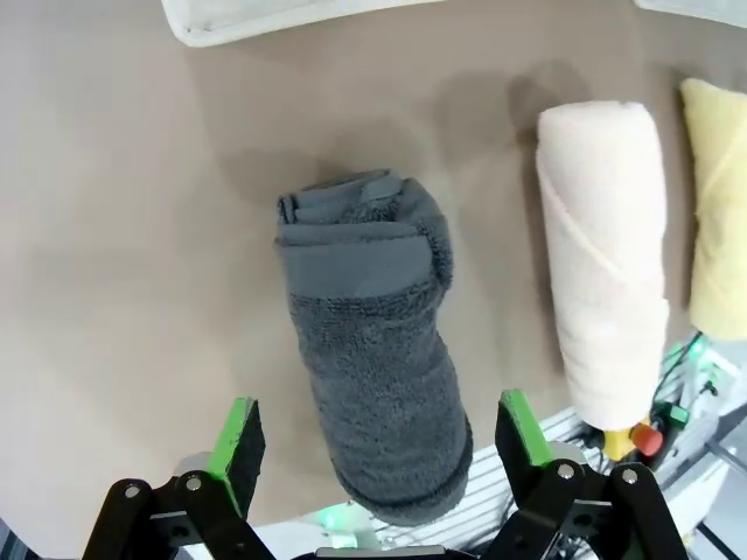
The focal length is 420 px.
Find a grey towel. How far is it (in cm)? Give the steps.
Position in the image: (371, 373)
Edge pixels: (306, 366), (442, 338)
Size in pixels = √((442 - 306)² + (366 - 338)²) = 139 px
Actual size ≈ 6.4 cm
Depth = focal length × actual size / size in pixels = 420 × 6.4 / 139 = 19.3 cm
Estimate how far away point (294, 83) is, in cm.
20.0
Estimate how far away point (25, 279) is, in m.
0.19
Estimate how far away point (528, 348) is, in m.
0.29
